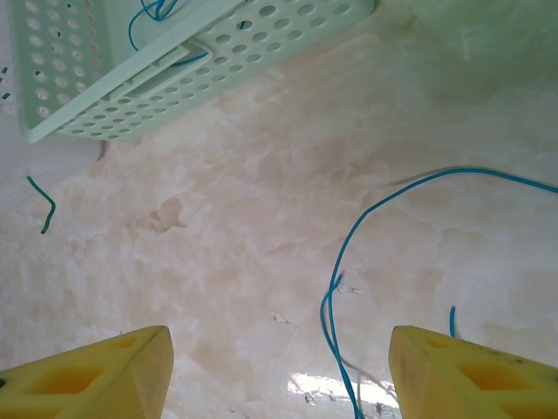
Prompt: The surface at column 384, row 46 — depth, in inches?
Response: 7.6

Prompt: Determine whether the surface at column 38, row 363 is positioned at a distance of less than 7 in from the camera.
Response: yes

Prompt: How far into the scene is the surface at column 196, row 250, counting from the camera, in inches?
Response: 10.6

